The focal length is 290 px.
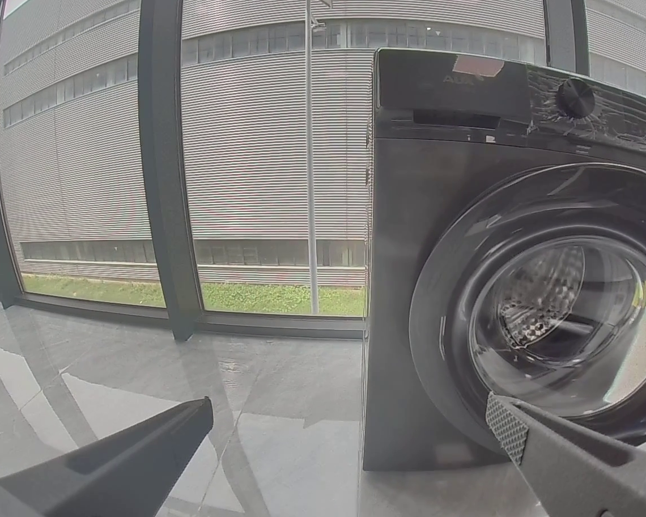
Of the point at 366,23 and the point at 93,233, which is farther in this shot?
the point at 93,233

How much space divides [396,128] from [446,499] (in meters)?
0.742

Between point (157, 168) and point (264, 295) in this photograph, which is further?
point (264, 295)

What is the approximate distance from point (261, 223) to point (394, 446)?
86.9 centimetres

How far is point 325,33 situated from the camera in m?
0.862

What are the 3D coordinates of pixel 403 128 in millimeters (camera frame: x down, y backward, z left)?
(-169, -353, -103)

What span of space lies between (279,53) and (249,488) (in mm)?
1295

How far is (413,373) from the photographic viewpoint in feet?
1.555

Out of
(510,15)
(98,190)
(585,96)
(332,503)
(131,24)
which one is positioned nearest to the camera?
(585,96)

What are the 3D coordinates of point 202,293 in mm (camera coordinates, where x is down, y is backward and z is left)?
(156, -1249, 534)

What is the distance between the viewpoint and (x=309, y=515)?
50.6cm

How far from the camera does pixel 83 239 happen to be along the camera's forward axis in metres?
1.245

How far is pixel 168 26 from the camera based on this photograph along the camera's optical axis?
0.831 meters

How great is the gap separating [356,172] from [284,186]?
0.884 feet

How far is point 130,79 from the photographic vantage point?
0.974 meters

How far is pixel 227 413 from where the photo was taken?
792 millimetres

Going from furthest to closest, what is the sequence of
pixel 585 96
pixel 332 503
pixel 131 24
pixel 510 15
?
pixel 131 24 → pixel 510 15 → pixel 332 503 → pixel 585 96

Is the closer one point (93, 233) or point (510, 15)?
point (510, 15)

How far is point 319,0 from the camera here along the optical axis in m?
0.815

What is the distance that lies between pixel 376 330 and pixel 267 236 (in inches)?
30.19

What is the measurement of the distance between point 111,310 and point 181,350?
1.807ft

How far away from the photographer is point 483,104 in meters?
0.321

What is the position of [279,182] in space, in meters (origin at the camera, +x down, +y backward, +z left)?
(-0.279, -1.057, 0.161)
